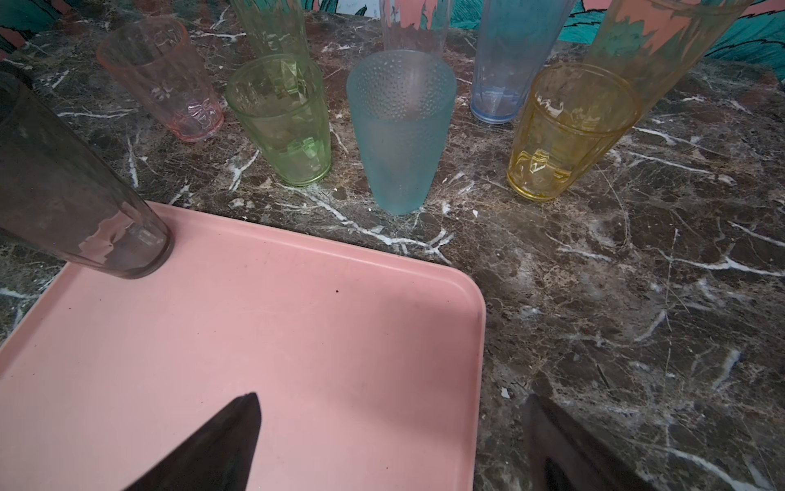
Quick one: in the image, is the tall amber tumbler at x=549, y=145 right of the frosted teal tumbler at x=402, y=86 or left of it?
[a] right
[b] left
a
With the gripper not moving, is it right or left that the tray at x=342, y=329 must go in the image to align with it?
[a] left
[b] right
b
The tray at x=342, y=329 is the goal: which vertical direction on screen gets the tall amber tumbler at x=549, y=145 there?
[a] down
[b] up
a
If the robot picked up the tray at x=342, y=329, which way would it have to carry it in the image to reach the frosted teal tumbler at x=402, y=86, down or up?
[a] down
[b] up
b
